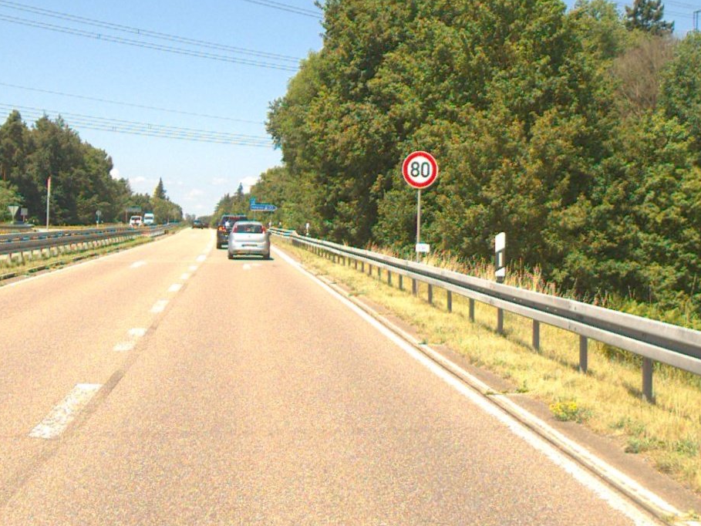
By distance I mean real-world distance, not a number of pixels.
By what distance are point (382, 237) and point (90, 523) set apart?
127 feet

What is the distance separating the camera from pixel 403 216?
4366cm

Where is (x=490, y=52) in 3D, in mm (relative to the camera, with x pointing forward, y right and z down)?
(43300, 4812, -6968)

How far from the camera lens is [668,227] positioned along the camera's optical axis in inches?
1835

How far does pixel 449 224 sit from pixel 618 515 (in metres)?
30.7

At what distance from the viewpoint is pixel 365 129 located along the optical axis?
50.0 meters

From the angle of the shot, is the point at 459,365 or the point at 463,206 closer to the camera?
the point at 459,365

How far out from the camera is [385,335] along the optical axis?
17.0 m

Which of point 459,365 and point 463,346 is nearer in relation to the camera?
point 459,365

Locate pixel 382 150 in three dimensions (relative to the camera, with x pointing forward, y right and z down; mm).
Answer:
(49965, 1282, -4325)

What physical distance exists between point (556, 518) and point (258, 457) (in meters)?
2.21

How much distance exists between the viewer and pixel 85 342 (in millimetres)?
15545

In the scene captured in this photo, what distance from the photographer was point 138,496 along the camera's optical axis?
692 centimetres

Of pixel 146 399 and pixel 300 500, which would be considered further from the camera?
pixel 146 399

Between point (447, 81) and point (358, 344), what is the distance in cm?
2820

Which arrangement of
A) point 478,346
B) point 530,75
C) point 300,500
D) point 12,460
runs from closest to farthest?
point 300,500, point 12,460, point 478,346, point 530,75

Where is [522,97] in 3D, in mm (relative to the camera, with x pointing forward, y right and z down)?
(42010, 5735, -5292)

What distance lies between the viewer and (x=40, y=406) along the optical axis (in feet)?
33.4

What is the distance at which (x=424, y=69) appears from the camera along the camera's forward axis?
43.7 metres

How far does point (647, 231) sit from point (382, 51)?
528 inches

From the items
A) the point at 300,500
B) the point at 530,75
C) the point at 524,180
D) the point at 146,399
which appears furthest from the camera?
the point at 530,75

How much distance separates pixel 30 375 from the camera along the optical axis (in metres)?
12.2

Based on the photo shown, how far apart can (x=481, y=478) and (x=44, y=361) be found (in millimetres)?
7055
